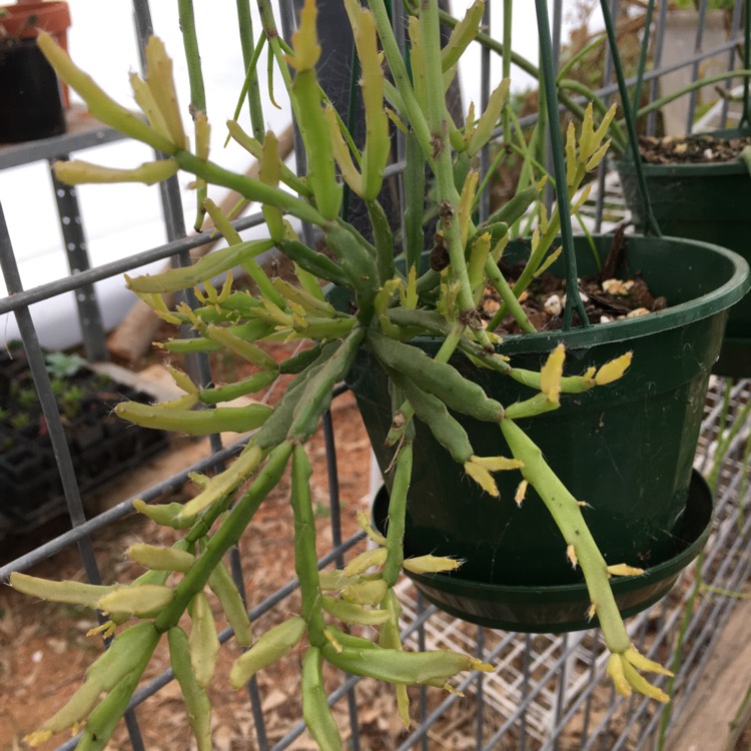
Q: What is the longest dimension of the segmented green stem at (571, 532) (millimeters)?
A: 86 mm
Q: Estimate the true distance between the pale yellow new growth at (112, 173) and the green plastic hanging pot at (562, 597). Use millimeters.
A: 270 mm
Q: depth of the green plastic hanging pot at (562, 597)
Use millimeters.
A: 515 mm
